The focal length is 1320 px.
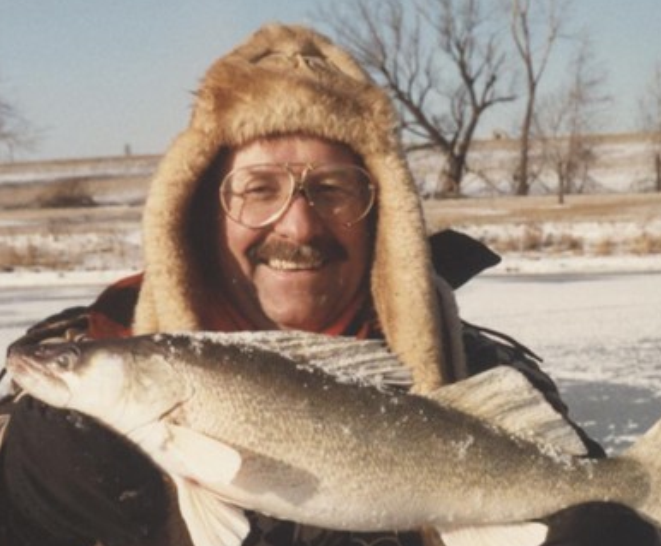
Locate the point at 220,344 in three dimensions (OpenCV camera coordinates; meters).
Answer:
(-0.13, 0.09, 1.56)

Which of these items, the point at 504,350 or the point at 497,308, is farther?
the point at 497,308

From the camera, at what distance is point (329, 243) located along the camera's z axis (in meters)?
2.00

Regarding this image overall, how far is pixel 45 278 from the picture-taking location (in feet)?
57.3

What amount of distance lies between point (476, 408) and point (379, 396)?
6.0 inches

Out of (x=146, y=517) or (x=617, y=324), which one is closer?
(x=146, y=517)

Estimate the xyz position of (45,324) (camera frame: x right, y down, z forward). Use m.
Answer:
(-0.43, 0.08, 1.99)

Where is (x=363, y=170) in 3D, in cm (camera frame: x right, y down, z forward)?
(5, -16, 205)

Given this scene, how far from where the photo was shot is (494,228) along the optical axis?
21.4m

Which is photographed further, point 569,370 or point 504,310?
point 504,310

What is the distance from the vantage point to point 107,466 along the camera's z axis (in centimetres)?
158

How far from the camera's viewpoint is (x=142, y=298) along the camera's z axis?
6.58ft

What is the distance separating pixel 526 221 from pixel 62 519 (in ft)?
67.2

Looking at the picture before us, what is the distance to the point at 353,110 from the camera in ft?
6.73

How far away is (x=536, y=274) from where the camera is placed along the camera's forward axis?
1681 centimetres

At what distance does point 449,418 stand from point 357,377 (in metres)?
0.14

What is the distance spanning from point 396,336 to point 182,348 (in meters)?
0.51

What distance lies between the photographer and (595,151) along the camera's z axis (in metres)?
28.3

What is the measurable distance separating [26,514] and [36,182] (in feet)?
98.3

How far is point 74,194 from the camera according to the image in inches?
1163

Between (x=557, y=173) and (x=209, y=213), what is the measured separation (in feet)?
91.1

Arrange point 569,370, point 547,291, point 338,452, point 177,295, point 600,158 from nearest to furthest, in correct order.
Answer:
point 338,452
point 177,295
point 569,370
point 547,291
point 600,158

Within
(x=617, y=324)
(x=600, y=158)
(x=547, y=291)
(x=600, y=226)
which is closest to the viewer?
(x=617, y=324)
